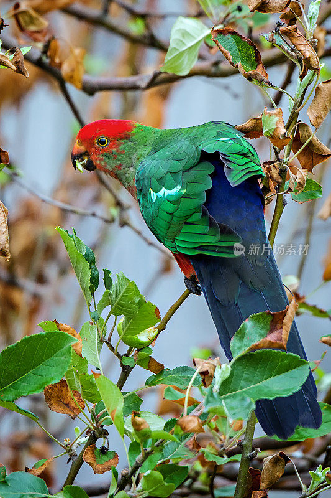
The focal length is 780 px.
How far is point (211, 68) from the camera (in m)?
1.15
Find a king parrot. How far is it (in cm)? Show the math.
Pixel: (206, 229)
Edge pixels: (134, 122), (320, 423)
Size in the image = sqrt((320 - 134)**2 + (423 - 122)**2) = 354 px
Actual size ~ 39.0 cm
Distance = focal length * actual size / size in the image = 780 * 39.0 / 354 = 85.9 cm
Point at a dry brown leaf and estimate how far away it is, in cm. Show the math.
Pixel: (238, 66)
Edge pixels: (215, 28), (268, 83)
Size in the image = sqrt((268 - 215)**2 + (83 - 28)**2) = 76 px
Actual size ~ 6.9 cm
Distance = focal length * actual size / size in the image = 780 * 6.9 / 76 = 70.8 cm
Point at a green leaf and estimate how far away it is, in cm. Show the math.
Pixel: (261, 376)
Edge pixels: (207, 391), (308, 364)
Size in the image = sqrt((308 - 207)**2 + (391 - 364)**2) = 105 px
Actual size ~ 8.1 cm
Distance = focal length * actual size / size in the image = 780 * 8.1 / 105 = 60.2 cm
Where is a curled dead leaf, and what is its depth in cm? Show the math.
Pixel: (277, 328)
Edge pixels: (254, 350), (296, 302)
Size in the image = sqrt((296 - 254)**2 + (350 - 302)**2) = 64 px
Actual size ~ 5.0 cm
Distance = focal length * actual size / size in the image = 780 * 5.0 / 64 = 60.9 cm
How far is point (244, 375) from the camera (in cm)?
61.1
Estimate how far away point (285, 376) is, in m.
0.60
